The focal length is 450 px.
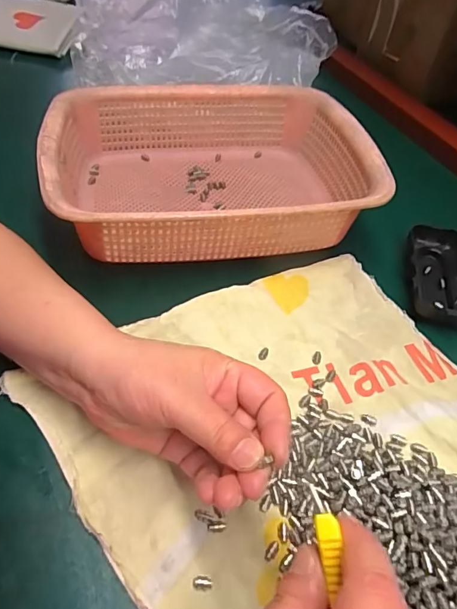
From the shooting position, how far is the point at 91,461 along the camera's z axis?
27.8 cm

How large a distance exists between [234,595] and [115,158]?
1.403 ft

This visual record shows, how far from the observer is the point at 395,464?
0.295m

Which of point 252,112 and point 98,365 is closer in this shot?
point 98,365

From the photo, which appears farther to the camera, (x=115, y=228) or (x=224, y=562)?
(x=115, y=228)

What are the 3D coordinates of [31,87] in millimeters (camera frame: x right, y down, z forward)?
(-331, -364, 724)

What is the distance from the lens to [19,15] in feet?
2.351

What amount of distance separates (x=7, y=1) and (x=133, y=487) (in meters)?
0.860

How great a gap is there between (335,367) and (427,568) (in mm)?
140

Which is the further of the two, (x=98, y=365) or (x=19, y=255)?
(x=19, y=255)

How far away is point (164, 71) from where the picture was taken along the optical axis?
0.589 metres

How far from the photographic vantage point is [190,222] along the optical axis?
0.342 meters

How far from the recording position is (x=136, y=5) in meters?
0.635

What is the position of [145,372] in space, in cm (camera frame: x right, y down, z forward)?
(-4.4, 3.5, 23.0)

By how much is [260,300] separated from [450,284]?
178 millimetres

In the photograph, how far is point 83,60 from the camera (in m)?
0.615

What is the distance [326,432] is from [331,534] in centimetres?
12.7

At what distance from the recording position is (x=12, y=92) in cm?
73.5

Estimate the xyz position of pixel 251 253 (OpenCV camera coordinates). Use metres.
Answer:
(0.019, -0.046, 0.395)

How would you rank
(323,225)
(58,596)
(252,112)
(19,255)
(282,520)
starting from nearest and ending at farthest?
1. (58,596)
2. (282,520)
3. (19,255)
4. (323,225)
5. (252,112)

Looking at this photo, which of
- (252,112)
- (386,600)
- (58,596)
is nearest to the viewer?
(386,600)

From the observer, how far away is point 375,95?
2.044ft

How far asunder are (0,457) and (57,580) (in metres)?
0.082
